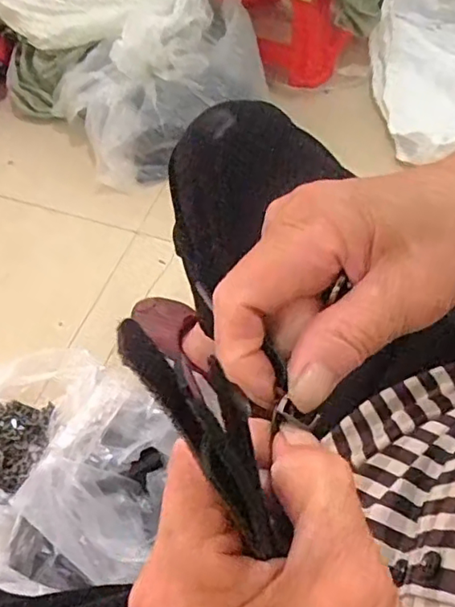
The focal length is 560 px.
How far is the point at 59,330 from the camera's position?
946 mm

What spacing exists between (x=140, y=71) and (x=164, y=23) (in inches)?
3.94

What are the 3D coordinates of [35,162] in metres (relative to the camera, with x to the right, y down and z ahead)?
(-0.408, -0.301, 1.172)

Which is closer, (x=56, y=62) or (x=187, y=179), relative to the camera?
(x=187, y=179)

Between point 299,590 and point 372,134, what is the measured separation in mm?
1321

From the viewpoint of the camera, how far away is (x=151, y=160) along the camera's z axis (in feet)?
3.575

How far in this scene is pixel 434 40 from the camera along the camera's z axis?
1.214 metres

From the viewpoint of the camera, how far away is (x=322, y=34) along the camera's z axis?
1.114 metres

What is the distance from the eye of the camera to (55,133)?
1215 mm

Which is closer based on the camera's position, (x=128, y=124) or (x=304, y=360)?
(x=304, y=360)

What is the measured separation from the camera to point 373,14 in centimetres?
108.9

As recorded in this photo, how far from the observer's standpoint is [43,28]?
3.669 ft

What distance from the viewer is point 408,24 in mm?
1237

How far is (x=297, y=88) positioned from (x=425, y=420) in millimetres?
1050

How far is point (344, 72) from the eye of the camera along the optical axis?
121.2 centimetres

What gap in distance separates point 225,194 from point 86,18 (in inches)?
31.62

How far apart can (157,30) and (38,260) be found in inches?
19.45

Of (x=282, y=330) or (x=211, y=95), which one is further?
(x=211, y=95)

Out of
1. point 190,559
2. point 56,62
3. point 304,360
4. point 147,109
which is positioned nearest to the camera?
point 190,559

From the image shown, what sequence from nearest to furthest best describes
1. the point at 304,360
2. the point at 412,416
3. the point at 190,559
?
1. the point at 190,559
2. the point at 304,360
3. the point at 412,416

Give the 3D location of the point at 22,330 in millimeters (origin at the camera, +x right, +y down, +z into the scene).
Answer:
(-353, 45, 953)

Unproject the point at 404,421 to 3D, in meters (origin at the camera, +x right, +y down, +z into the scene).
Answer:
(0.109, 0.073, 0.352)

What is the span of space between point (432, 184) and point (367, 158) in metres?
1.231
